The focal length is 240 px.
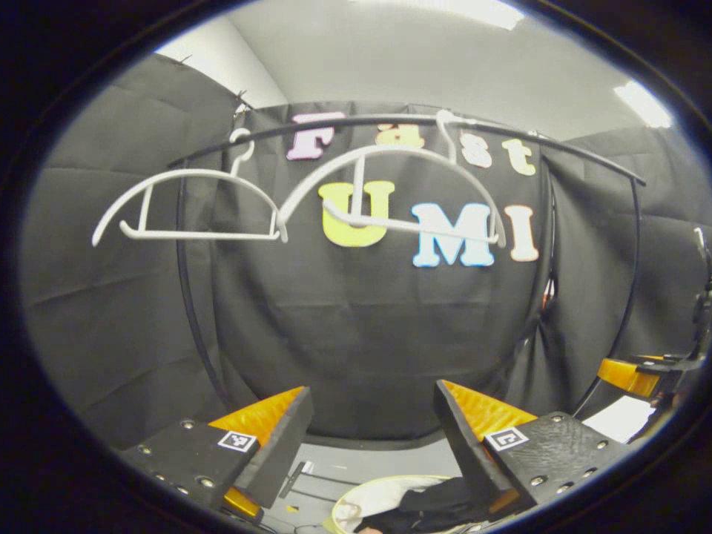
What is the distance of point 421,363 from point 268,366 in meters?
0.67

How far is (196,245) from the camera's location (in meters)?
0.83

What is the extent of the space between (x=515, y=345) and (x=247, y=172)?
5.366 feet

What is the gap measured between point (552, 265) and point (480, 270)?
0.51 m

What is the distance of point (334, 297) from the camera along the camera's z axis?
921mm

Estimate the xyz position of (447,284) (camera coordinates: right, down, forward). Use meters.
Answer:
(0.366, 0.079, 0.894)

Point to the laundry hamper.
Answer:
(371, 498)

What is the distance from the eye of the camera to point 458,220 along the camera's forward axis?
904 mm

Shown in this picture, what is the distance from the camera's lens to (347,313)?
3.014 feet

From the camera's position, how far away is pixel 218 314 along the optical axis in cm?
91.5

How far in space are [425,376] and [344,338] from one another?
1.323 ft

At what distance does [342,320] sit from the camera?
0.92 meters

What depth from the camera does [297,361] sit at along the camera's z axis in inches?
36.10

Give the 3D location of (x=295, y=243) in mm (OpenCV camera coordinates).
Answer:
(-243, -107, 925)

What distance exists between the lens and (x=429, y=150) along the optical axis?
90.3 cm
